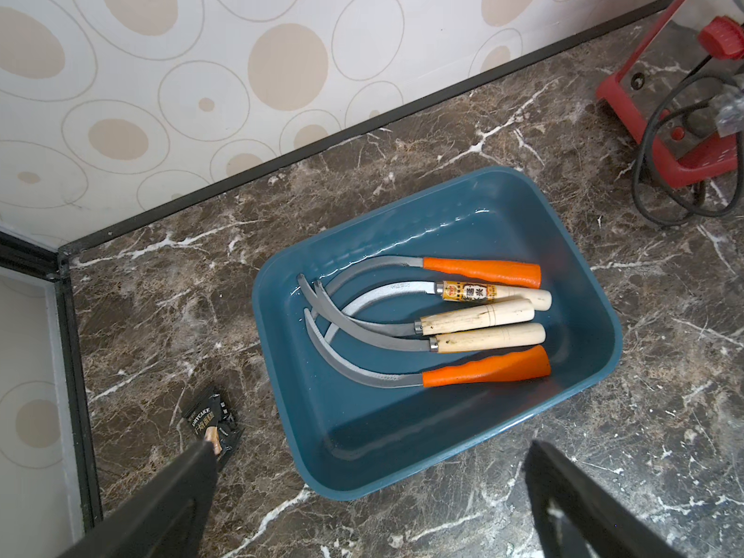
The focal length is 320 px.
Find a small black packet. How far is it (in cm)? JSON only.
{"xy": [213, 422], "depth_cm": 35.6}
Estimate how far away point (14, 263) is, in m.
0.431
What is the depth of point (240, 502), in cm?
35.2
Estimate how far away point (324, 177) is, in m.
0.467
